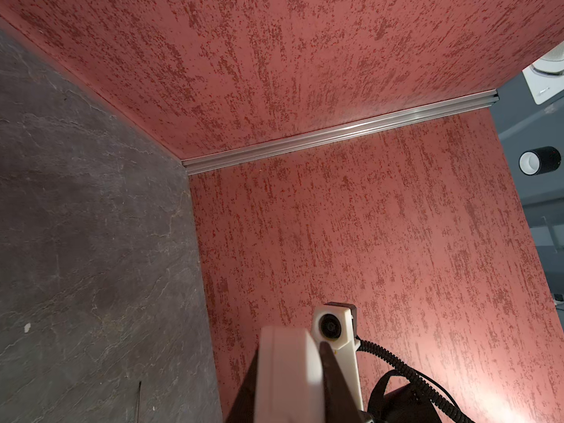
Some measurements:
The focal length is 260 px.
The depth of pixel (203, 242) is 0.773 m.
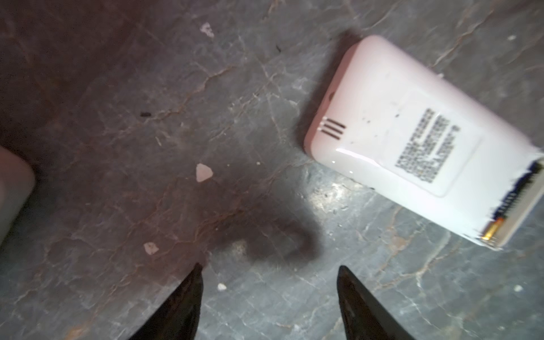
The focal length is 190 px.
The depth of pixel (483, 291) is 0.127 m.
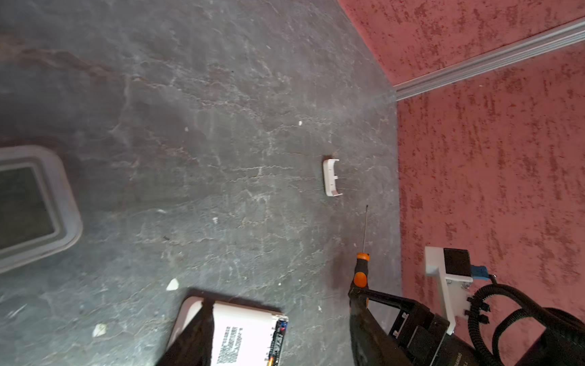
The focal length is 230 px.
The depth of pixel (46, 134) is 0.130 m.
